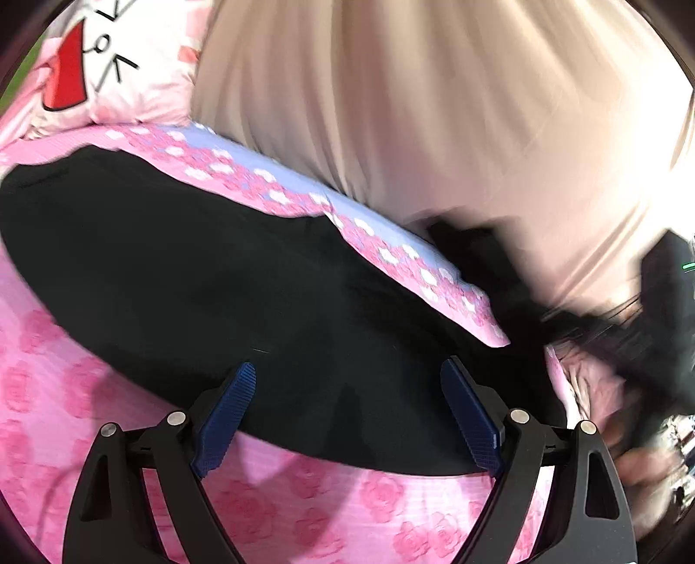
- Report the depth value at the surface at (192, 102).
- About 16.6 inches.
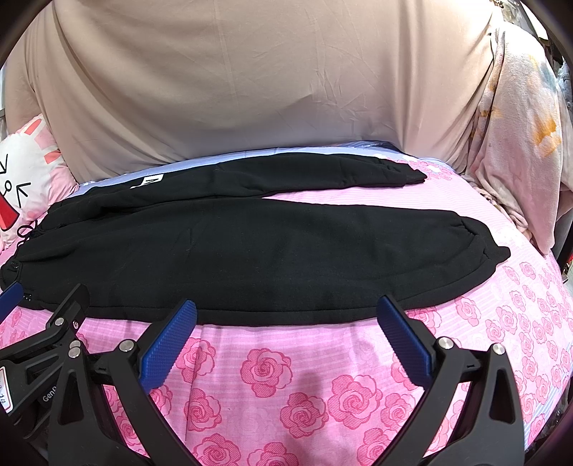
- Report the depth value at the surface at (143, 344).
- About 2.6 inches.
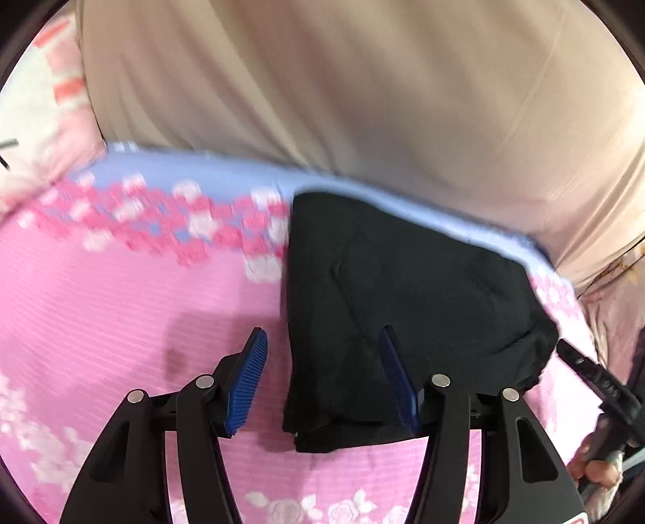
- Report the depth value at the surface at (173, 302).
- About 7.5 inches.
